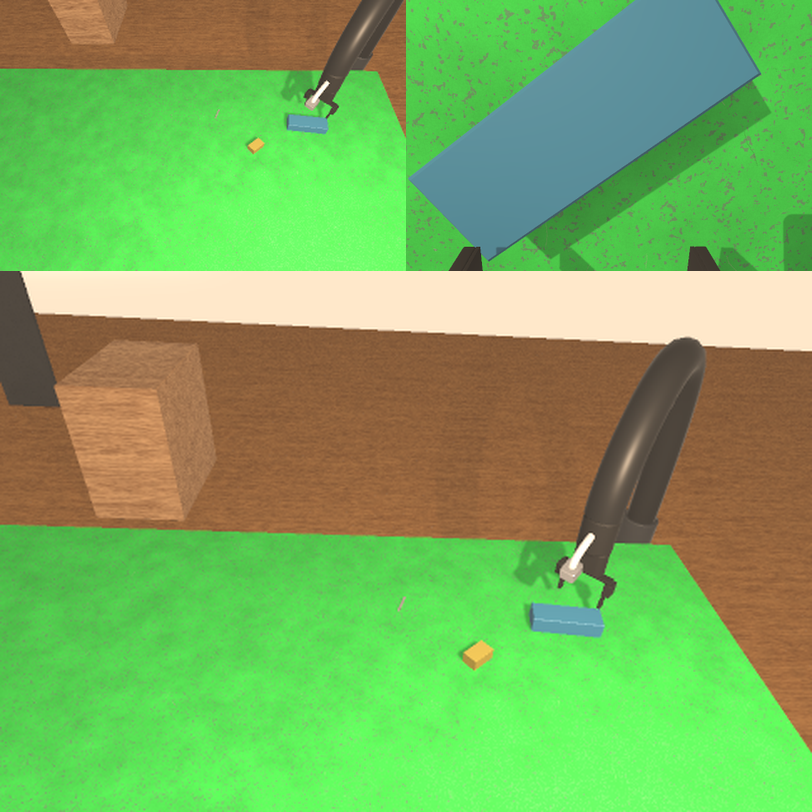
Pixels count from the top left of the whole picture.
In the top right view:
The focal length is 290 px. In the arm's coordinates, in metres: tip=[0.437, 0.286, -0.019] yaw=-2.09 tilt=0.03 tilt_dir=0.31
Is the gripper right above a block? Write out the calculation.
Block: at (590, 114)
Spot straight below the gripper: (589, 205)
Offset right in the picture ≈ 0.000 m
Offset up in the picture ≈ 0.058 m
Picture right, in the arm's axes = (cos(yaw), sin(yaw)) = (cos(-2.09), sin(-2.09)) = (-0.496, -0.868)
Picture up, in the arm's axes = (-sin(yaw), cos(yaw)) = (0.868, -0.496)
Move = offset right × picture right + offset up × picture up = 0.000 × (-0.496, -0.868) + 0.058 × (0.868, -0.496) = (0.050, -0.029) m
Goal = tip + move = (0.437, 0.286) + (0.050, -0.029) = (0.487, 0.257) m
Distance to move = √(0.050² + (-0.029)²) = 0.058 m
Lined up (within 0.02 m)? 0.058 ≥ 0.02, so no
